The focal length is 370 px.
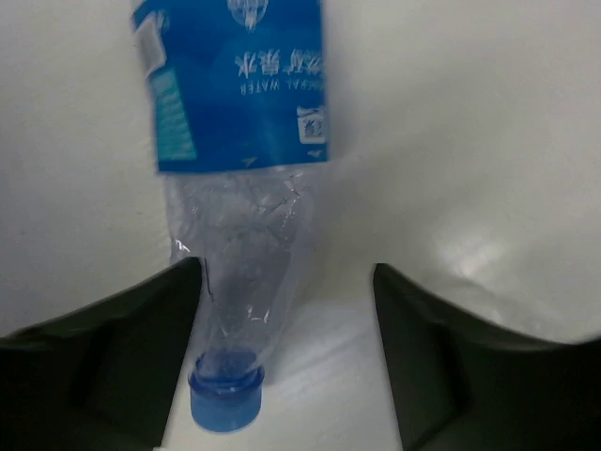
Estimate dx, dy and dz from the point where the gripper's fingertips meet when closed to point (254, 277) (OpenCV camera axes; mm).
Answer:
(-13, 4, 5)

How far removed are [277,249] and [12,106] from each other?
0.446 feet

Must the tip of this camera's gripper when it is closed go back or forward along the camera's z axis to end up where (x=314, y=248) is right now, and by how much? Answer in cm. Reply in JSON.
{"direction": "forward", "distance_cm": 2.6}

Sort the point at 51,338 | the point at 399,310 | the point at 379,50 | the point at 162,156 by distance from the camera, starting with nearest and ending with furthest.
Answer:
1. the point at 51,338
2. the point at 399,310
3. the point at 162,156
4. the point at 379,50

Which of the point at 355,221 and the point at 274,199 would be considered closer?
the point at 274,199

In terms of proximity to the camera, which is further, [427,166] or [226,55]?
[427,166]

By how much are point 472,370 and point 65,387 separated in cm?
7.2

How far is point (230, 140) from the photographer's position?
126mm

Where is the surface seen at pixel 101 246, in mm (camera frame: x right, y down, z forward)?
(-93, 8, 172)

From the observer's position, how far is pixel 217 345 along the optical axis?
14.9 cm

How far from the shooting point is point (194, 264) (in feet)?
0.47

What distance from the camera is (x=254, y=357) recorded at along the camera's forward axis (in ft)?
0.51

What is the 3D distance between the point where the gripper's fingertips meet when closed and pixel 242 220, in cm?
2.7

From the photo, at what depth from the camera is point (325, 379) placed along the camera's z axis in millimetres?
182

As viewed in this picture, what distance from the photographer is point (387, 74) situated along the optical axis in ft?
0.55

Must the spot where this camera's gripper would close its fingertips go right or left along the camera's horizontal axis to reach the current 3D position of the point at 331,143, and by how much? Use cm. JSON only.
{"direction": "right", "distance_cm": 2.1}

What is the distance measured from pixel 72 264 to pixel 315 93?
0.451 ft

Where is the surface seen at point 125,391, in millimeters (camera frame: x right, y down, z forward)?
(-42, 39, 87)

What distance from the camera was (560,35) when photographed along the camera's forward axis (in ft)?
0.56

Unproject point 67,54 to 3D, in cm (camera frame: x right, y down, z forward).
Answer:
(-10.4, -7.8, 16.3)

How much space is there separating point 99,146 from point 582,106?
0.23 meters

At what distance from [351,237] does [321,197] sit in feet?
0.08

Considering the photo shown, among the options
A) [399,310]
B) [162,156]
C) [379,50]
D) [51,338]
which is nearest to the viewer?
[51,338]

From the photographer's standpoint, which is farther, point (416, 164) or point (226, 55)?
point (416, 164)

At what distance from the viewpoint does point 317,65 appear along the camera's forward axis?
0.12 m

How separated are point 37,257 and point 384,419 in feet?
0.61

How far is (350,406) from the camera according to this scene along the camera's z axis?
0.604 feet
